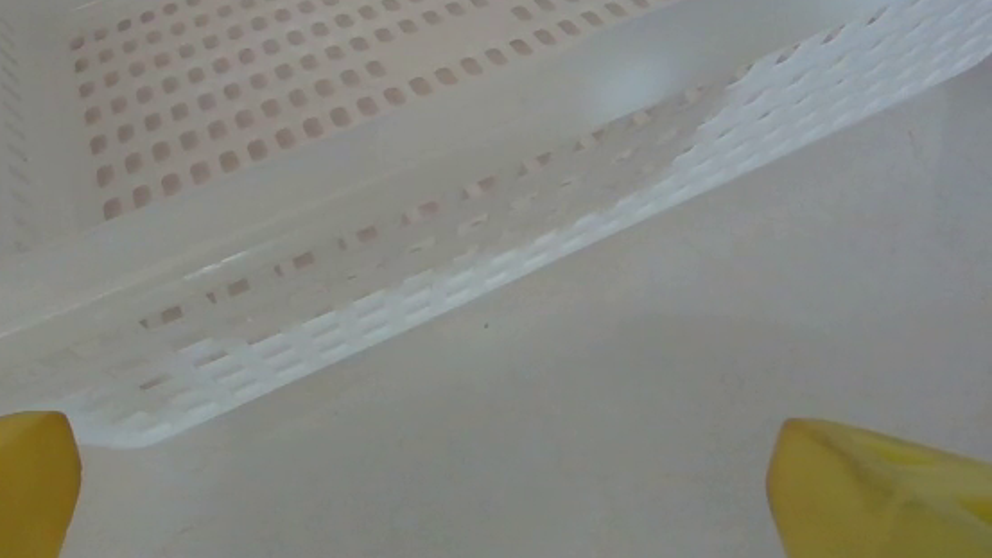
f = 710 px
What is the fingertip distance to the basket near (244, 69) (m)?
0.184
